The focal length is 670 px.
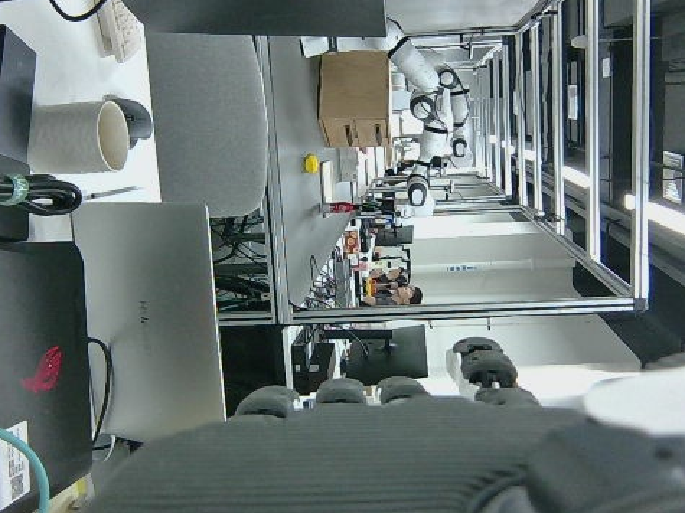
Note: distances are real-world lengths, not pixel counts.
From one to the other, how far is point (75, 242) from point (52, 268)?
116mm

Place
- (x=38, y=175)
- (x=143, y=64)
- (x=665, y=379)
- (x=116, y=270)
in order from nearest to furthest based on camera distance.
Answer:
(x=665, y=379) < (x=38, y=175) < (x=116, y=270) < (x=143, y=64)

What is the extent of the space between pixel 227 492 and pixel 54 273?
72.9 centimetres

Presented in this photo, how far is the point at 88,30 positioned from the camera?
912 millimetres

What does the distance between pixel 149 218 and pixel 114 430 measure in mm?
305

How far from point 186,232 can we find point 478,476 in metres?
0.801

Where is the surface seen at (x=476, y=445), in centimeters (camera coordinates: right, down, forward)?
(1.9, 2.7, 9.7)

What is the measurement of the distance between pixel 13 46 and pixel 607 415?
808mm

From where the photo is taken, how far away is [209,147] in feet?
4.135

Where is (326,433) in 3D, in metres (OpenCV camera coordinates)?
(-0.002, 0.028, 0.106)

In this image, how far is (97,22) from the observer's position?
926 millimetres

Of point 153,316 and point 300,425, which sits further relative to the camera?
point 153,316

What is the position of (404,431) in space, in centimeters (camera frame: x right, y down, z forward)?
(0.9, 2.7, 10.2)

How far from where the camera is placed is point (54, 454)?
29.17 inches

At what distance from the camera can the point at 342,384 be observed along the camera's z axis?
6.66 inches

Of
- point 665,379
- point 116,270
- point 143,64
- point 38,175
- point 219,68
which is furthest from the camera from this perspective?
point 219,68

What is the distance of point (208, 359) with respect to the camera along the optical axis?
34.95 inches

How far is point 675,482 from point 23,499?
28.33 inches

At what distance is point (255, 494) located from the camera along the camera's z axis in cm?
9.4

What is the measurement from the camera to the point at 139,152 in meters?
1.032

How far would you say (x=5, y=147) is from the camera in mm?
726

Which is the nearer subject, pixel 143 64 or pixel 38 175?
pixel 38 175

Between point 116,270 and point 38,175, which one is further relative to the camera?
point 116,270
